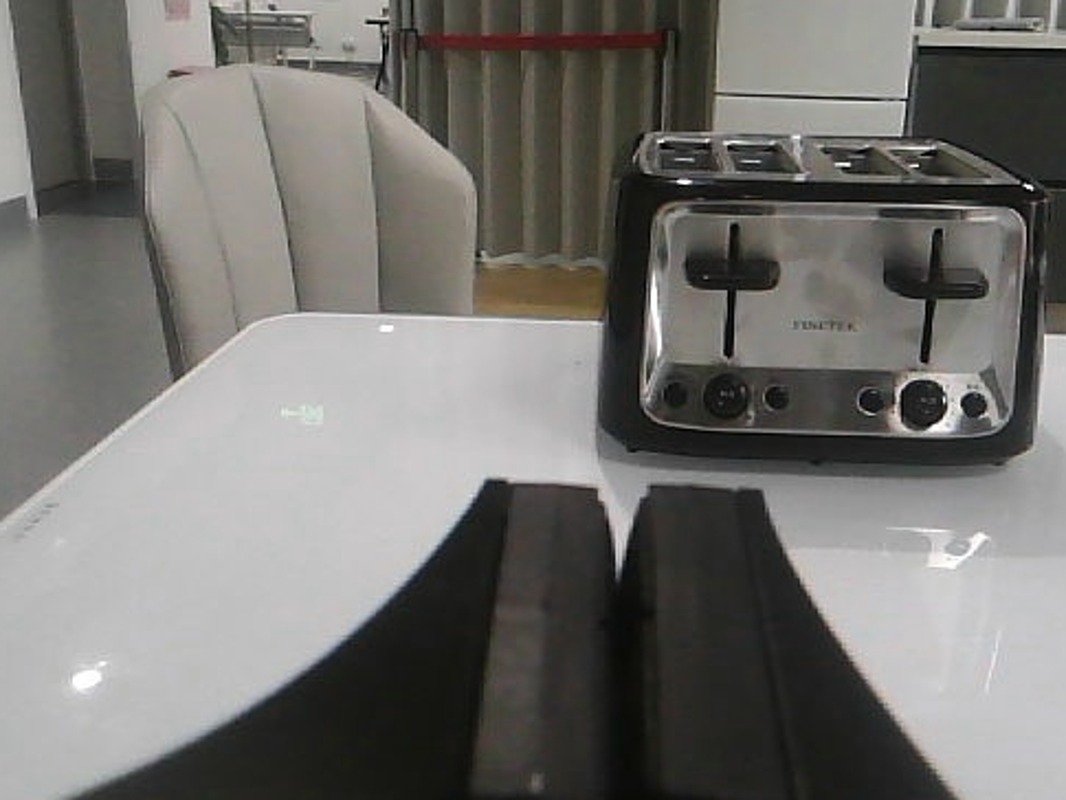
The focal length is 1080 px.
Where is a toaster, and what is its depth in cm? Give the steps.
Pixel: (825, 295)
Edge pixels: (607, 289), (1042, 306)
Size in pixels = sqrt((1042 - 607)^2 + (306 - 289)^2) = 435 px
True size: about 25.2 cm
Distance from the camera = focal length * true size / size in pixels = 1080 * 25.2 / 435 = 62.6 cm
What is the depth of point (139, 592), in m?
0.505
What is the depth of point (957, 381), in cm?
63.5
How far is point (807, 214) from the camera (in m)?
0.610
